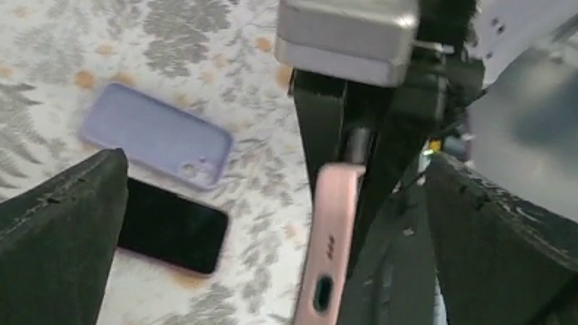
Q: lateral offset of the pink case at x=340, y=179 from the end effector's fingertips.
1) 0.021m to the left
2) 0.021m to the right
2) 0.021m to the right

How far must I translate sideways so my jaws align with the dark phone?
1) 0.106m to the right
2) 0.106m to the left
2) 0.106m to the left

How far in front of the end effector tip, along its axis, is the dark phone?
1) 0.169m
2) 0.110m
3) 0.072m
1) 0.169m

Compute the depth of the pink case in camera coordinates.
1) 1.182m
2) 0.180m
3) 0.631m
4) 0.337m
2) 0.180m

